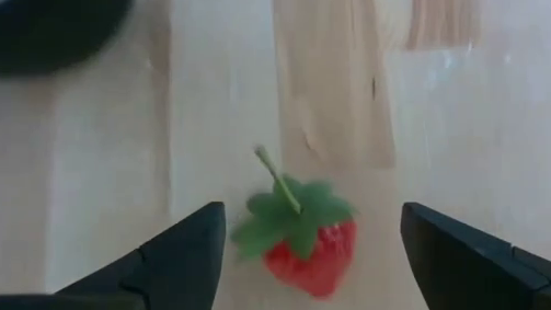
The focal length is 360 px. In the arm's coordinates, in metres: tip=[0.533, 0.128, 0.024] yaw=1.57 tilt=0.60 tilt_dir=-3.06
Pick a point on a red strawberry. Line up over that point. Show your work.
Red strawberry: at (308, 248)
Where the gripper would land: (323, 222)
Error right in the image: about -0.005 m
Error up in the image: about -0.009 m
Image right, in the arm's axes = (cos(yaw), sin(yaw)) = (cos(1.57), sin(1.57)) = (0.001, 1.000)
Image up, in the arm's axes = (-sin(yaw), cos(yaw)) = (-1.000, 0.001)
Move = error right * image right + error up * image up = -0.005 * (0.001, 1.000) + (-0.009) * (-1.000, 0.001) = (0.009, -0.005) m
Target = tip + move = (0.533, 0.128) + (0.009, -0.005) = (0.542, 0.123) m
Length of the move = sqrt(0.009^2 + (-0.005)^2) = 0.010 m
Lined up before the move (within 0.02 m)? 0.010 < 0.02, so yes
